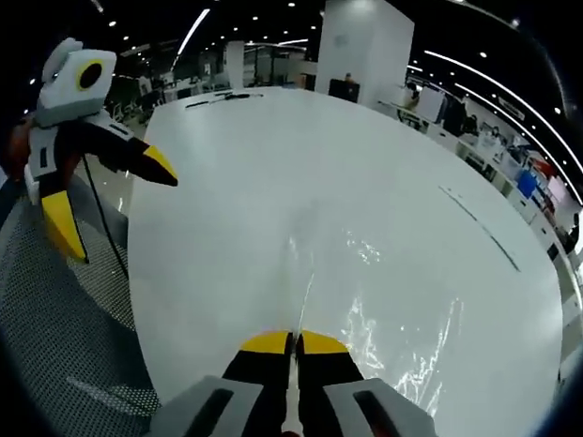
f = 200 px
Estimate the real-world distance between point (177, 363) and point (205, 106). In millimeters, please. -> ~985 millimetres.
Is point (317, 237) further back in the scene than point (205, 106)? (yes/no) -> No.
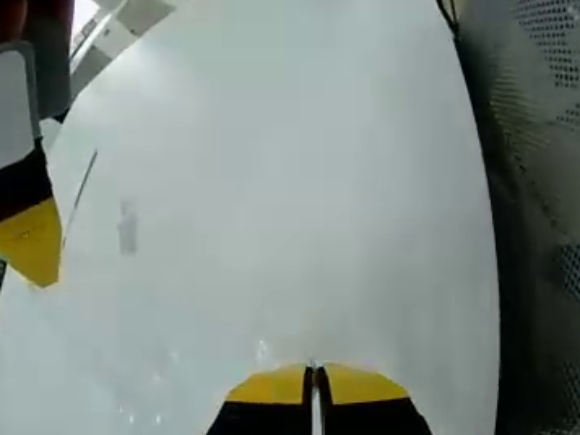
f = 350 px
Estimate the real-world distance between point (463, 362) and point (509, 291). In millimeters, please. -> ~42 millimetres.
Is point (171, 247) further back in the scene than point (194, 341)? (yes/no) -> Yes.
